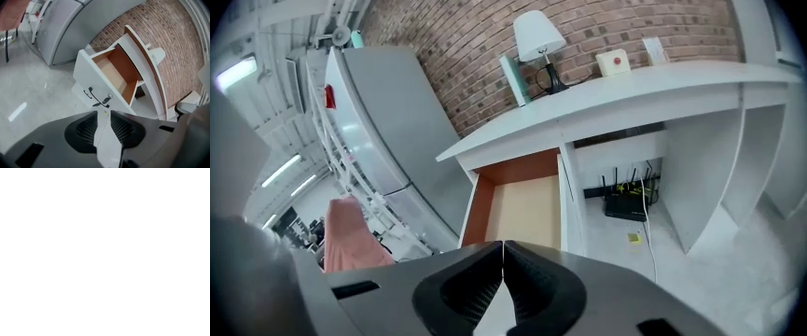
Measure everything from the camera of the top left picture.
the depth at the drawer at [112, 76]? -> I'd estimate 38.2 centimeters.
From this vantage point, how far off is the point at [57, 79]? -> About 51.8 centimeters.
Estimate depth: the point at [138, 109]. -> It's roughly 68.8 centimeters from the lens.
